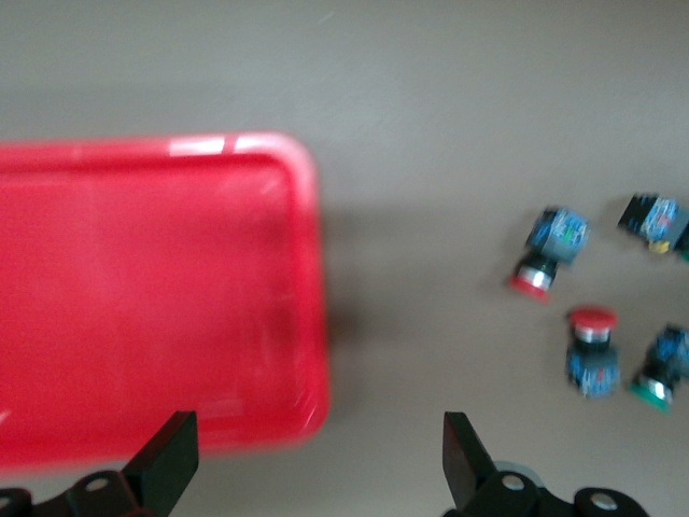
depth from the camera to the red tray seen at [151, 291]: 36.1 centimeters
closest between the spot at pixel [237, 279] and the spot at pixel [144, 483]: The spot at pixel [144, 483]
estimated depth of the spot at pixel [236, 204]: 35.0 centimeters
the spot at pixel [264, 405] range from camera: 39.7 centimeters
